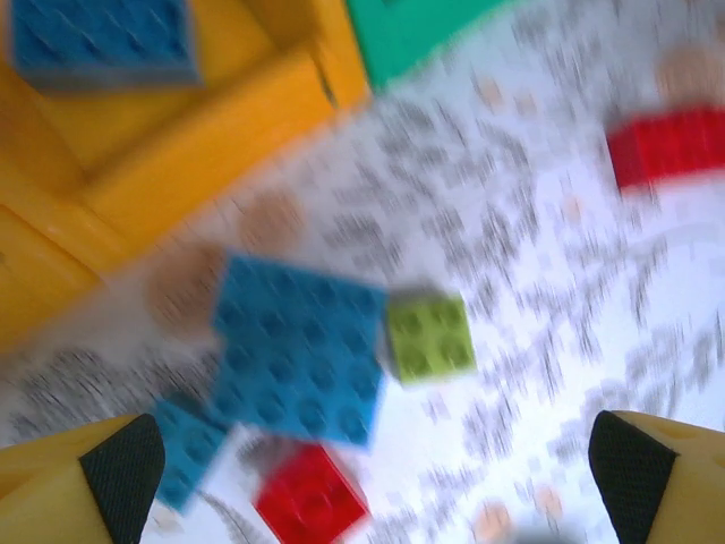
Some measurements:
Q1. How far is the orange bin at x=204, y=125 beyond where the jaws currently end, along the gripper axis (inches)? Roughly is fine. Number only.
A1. 3

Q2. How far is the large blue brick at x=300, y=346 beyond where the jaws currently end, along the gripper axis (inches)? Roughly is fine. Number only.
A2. 3

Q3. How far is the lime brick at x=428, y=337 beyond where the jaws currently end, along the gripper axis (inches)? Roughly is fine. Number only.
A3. 3

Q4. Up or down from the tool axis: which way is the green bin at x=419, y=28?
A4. up

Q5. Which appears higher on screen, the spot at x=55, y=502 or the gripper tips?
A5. The gripper tips.

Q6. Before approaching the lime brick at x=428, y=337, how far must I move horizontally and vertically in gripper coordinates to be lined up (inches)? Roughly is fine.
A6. right by 1; down by 1

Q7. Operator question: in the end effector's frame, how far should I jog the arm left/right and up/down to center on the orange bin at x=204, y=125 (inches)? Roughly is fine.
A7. left by 2; up by 2

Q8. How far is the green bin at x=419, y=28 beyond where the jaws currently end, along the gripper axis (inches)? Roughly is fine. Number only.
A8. 5

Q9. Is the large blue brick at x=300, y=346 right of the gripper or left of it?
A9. left

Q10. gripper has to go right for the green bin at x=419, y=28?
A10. Yes.

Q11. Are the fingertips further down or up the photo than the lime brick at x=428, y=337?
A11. Down.

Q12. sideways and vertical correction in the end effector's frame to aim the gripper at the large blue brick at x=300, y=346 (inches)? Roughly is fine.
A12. left by 1; down by 1

